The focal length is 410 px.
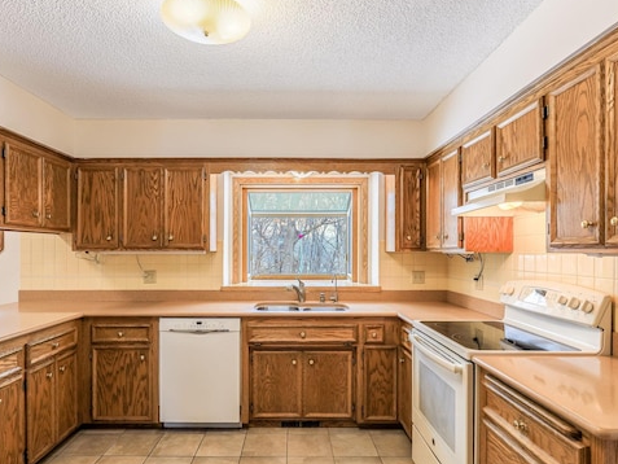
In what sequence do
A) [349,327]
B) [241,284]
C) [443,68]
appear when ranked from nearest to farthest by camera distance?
[443,68] → [349,327] → [241,284]

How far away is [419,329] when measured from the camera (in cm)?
248

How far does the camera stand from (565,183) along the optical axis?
164 cm

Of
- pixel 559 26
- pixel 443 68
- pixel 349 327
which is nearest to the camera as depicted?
pixel 559 26

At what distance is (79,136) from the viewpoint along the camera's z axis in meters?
3.29

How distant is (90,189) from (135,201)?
1.26 feet

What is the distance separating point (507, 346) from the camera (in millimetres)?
2021

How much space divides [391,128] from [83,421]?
10.6 feet

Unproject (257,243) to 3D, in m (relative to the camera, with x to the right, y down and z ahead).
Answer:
(-0.50, 0.11, 3.85)

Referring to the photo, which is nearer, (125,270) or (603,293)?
(603,293)

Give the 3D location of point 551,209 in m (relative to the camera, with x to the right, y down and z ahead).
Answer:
(0.98, -0.09, 1.71)

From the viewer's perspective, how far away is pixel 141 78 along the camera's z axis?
2.55m

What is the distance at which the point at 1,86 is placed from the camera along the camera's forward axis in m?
2.49

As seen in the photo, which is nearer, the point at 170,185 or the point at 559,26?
the point at 559,26

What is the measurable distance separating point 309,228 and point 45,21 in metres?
2.52

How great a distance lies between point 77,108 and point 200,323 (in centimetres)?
188

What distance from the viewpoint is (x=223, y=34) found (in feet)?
5.71

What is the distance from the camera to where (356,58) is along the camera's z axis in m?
2.33

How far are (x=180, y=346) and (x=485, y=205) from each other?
2.19m

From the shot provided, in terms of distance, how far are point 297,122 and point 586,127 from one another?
2.19m

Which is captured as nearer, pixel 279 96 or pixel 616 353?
pixel 616 353

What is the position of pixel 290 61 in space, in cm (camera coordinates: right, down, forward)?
(-11, -96, 235)

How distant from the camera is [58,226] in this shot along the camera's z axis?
119 inches
